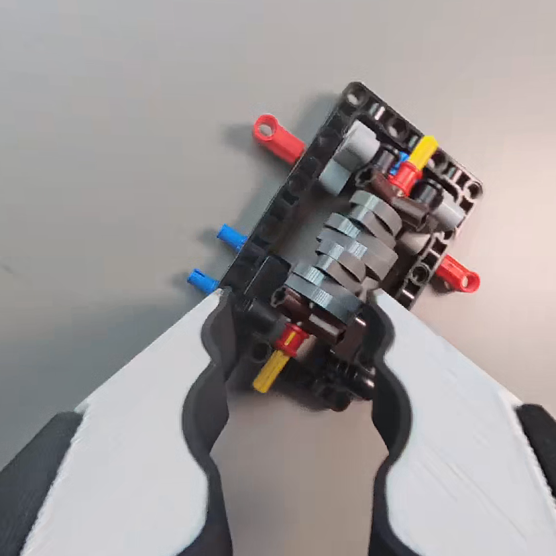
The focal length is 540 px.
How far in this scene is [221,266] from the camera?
17.2cm

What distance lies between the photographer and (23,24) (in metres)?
0.166

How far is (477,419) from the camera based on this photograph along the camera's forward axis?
3.43 inches

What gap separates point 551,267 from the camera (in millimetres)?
193

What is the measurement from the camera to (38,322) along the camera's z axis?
16.1 cm

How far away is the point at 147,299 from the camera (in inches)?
6.59

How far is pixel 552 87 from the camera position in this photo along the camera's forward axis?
19.6cm

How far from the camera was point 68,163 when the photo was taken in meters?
0.166
